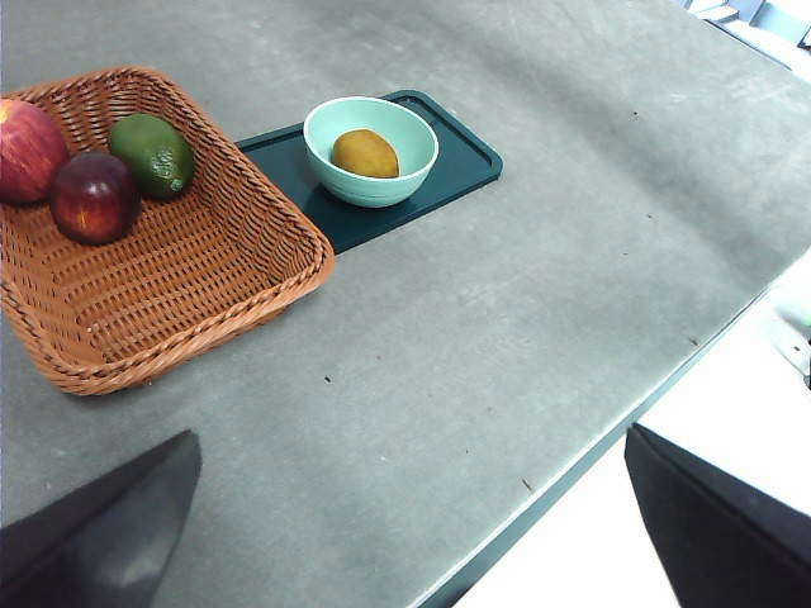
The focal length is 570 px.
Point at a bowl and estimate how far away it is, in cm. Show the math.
Position in the image: (370, 190)
Opposite edges: (307, 152), (437, 152)
Size in the image = 437 - 307 = 130 px
Physical size ≈ 11.9 cm
Depth = focal length * physical size / size in the image = 570 * 11.9 / 130 = 52.2 cm
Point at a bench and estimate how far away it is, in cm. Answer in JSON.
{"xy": [507, 317], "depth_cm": 48.8}
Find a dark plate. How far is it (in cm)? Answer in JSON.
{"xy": [456, 158], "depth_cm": 61.1}
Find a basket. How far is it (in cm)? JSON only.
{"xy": [152, 271], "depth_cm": 44.1}
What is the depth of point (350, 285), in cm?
48.0
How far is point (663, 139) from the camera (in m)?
0.715
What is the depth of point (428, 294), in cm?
48.9
